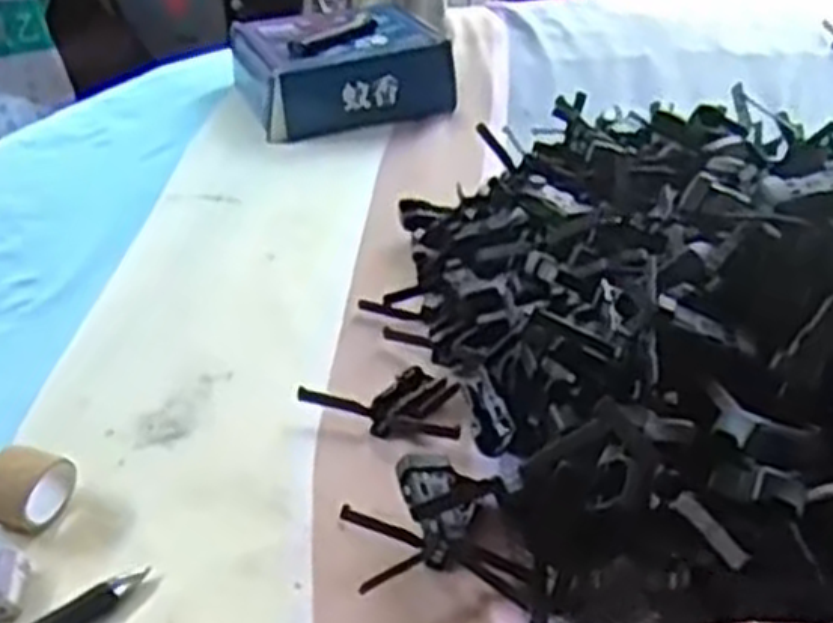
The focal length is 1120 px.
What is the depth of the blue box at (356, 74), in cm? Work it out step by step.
Edge pixels: (234, 82), (453, 53)
True size ≈ 17.0 cm
Size in pixels = sqrt((453 - 234)^2 + (82 - 53)^2) = 221 px
Depth = focal length * true size / size in pixels = 1120 * 17.0 / 221 = 86.2 cm
